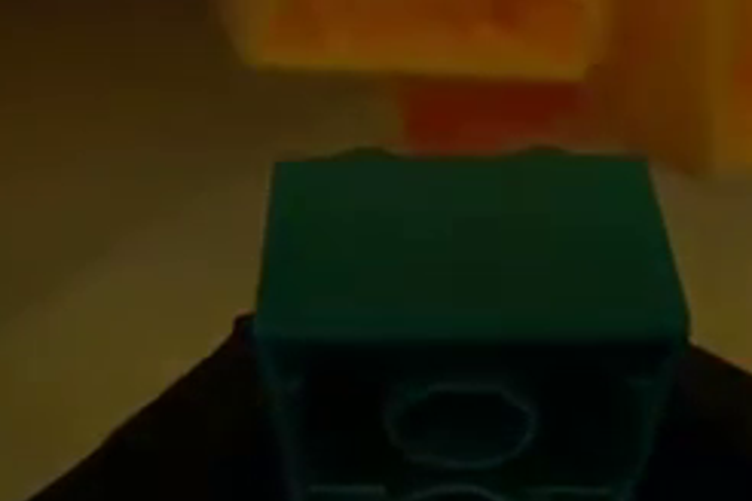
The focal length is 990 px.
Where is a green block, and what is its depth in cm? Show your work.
Position in the image: (472, 307)
Edges: (276, 410), (661, 410)
Size in pixels = 661 − 276 = 385 px
Real size ≈ 3.0 cm
Depth = focal length × real size / size in pixels = 990 × 3.0 / 385 = 7.7 cm
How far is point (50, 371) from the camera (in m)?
0.142
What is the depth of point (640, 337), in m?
0.072
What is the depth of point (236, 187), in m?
0.134
